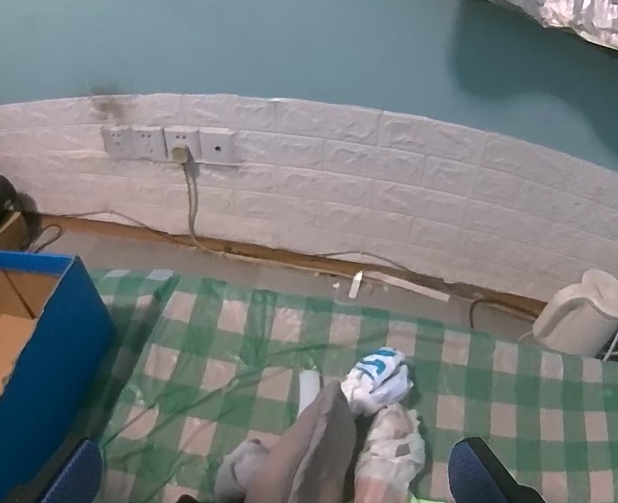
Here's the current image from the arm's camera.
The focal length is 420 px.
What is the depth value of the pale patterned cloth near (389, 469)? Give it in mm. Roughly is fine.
298 mm
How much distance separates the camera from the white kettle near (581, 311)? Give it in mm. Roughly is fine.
670 mm
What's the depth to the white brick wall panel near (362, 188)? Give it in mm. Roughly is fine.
855 mm
